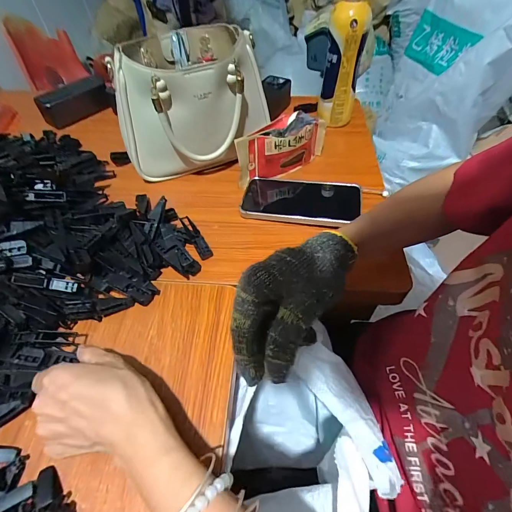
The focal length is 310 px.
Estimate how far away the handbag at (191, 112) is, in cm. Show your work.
Endpoints: (117, 117), (262, 85)
True span ≈ 23.1 cm
Apparent span = √((262 - 117)² + (117 - 85)²) = 148 px
Depth = focal length · true span / apparent span = 310 · 23.1 / 148 = 48.4 cm
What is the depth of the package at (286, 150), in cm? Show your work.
Endpoints: (239, 168), (326, 125)
True span ≈ 15.4 cm
Apparent span = √((326 - 239)² + (168 - 125)²) = 97 px
Depth = focal length · true span / apparent span = 310 · 15.4 / 97 = 49.2 cm
